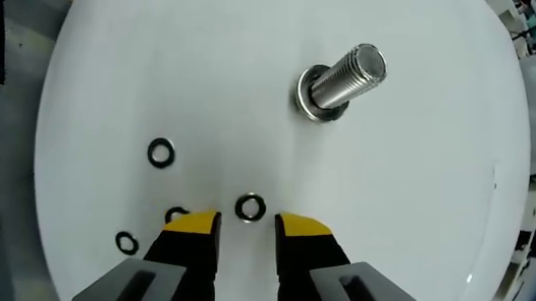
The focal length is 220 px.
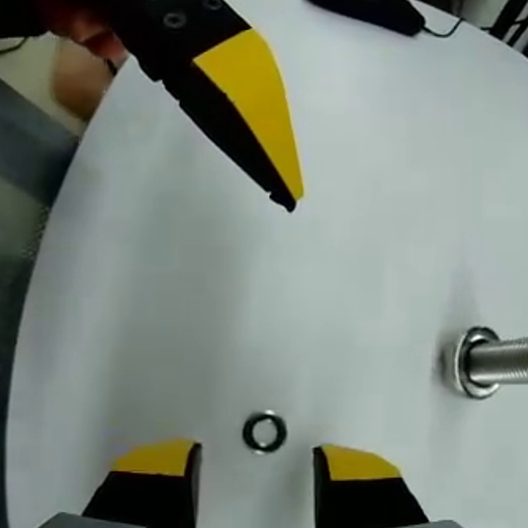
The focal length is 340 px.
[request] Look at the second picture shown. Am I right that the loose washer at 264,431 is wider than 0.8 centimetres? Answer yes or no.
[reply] Yes
